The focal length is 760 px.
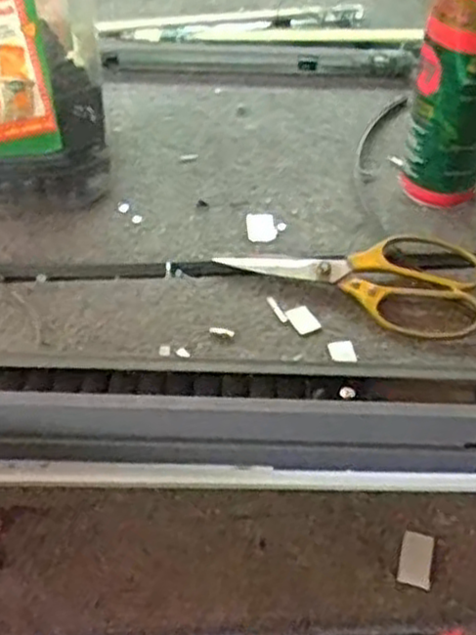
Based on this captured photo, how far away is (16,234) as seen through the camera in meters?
0.608

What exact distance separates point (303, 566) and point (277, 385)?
10.1 cm

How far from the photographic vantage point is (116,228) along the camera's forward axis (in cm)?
61.0

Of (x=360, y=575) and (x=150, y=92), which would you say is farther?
(x=150, y=92)

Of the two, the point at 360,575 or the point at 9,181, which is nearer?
the point at 360,575

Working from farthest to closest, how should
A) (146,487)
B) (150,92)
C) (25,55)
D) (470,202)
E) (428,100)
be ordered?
(150,92), (470,202), (428,100), (25,55), (146,487)

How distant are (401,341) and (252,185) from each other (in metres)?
0.200

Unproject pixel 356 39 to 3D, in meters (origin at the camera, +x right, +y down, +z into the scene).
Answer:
(0.124, -0.291, 0.766)

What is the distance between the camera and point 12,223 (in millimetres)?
611

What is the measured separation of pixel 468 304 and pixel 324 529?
0.200 metres

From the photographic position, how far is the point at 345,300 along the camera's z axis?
553 mm

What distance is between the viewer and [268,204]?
631mm

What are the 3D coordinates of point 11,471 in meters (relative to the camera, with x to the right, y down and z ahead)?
(-0.132, 0.088, 0.457)

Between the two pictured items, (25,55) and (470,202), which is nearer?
(25,55)

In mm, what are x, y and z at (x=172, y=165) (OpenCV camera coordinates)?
(-58, -134, 661)

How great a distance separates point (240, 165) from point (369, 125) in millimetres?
134

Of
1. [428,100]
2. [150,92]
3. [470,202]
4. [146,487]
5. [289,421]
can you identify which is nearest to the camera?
[289,421]

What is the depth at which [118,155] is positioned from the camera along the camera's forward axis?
2.177 ft

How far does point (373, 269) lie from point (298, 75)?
0.292 metres

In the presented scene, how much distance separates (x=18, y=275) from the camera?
0.586 m

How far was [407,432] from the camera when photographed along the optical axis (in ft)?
1.386

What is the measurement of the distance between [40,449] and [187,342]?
13.4cm

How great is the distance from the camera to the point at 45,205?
0.609 metres
